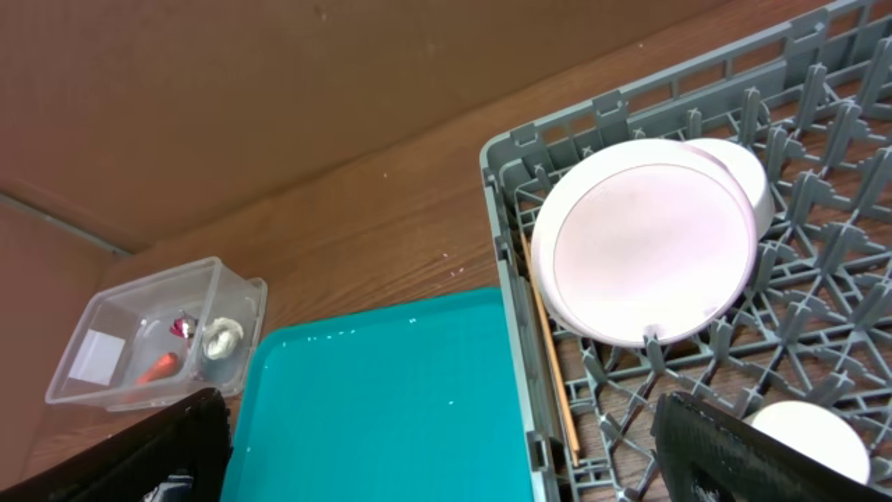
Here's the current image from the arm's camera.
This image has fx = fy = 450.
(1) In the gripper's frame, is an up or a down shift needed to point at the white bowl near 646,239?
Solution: Shift down.
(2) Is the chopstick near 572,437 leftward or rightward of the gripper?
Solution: Should be right.
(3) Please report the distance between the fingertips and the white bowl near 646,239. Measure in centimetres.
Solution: My estimate: 31.7 centimetres.
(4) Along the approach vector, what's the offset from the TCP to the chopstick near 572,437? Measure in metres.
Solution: Close to 0.234 metres.
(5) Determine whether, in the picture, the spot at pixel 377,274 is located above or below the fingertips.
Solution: In the picture, the spot at pixel 377,274 is above the fingertips.
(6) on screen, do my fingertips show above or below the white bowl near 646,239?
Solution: In the image, the fingertips are below the white bowl near 646,239.
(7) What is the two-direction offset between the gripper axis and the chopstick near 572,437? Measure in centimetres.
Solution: Go 11.8 centimetres to the right and 25.7 centimetres down.
